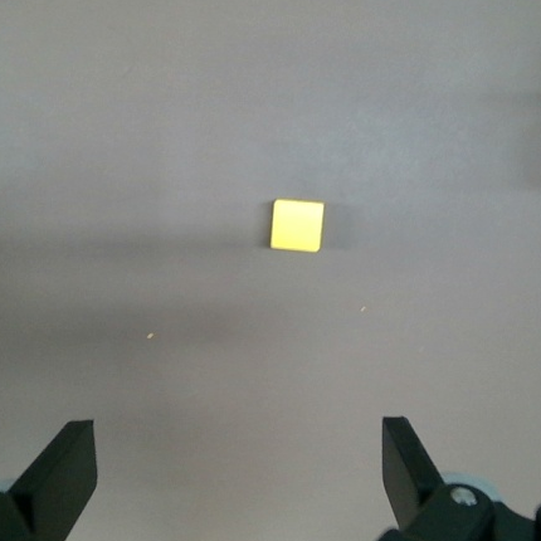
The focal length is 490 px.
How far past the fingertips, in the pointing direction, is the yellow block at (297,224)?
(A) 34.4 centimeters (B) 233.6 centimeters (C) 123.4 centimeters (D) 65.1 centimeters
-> A
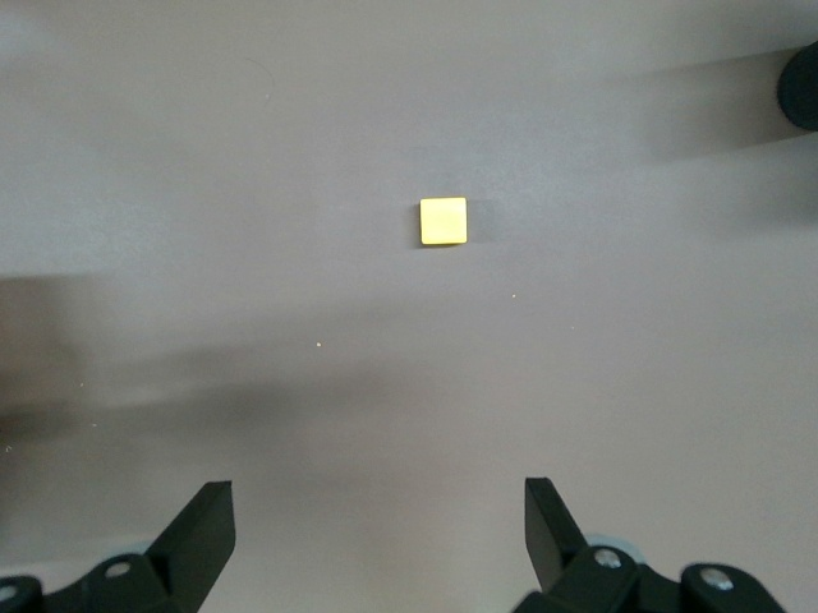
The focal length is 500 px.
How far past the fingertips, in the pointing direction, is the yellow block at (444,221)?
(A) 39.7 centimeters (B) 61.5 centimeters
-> A
